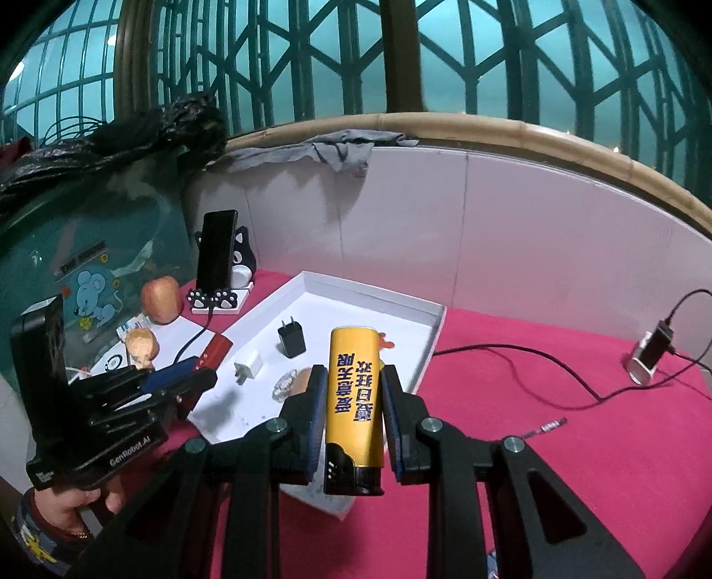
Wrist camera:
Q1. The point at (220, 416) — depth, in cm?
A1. approx. 28.0 cm

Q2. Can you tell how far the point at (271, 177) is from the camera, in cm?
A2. approx. 43.9 cm

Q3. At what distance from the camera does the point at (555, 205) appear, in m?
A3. approx. 0.291 m

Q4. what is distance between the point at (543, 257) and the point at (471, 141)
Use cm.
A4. approx. 20.1 cm

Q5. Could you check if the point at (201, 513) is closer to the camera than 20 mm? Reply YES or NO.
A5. NO

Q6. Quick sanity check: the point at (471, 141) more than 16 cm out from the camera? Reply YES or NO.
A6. YES

